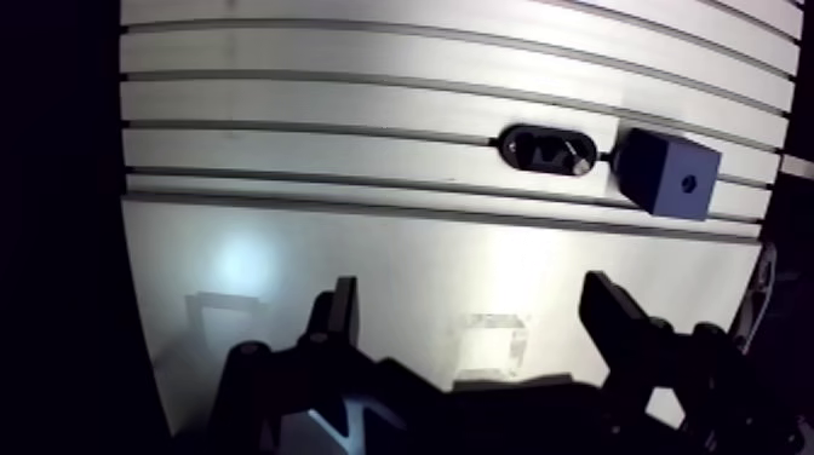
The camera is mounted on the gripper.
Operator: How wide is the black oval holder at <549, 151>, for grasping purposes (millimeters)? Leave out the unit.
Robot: 45
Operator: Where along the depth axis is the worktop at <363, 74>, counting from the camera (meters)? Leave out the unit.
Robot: 0.414
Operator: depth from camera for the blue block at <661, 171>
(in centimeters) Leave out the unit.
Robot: 38.5
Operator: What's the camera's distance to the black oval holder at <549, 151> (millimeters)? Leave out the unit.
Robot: 433
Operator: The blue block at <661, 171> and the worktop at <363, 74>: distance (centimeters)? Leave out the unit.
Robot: 29.8
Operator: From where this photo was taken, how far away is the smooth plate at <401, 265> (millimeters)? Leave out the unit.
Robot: 479
